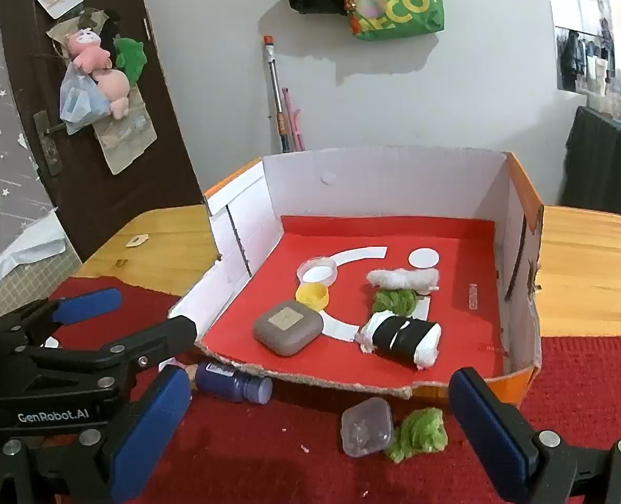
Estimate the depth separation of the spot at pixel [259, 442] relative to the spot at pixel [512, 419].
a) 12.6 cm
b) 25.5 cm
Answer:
a
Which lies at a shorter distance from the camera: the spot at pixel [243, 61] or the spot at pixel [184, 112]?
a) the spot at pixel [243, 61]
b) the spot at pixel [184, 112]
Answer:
a
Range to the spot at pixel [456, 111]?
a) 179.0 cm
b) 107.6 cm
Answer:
b
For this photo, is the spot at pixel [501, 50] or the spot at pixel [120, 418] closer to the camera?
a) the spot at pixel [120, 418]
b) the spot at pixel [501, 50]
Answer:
a
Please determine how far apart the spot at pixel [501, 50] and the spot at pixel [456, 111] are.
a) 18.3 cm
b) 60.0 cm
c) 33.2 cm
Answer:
c
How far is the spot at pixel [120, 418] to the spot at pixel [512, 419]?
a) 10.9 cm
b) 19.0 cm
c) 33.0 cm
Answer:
a
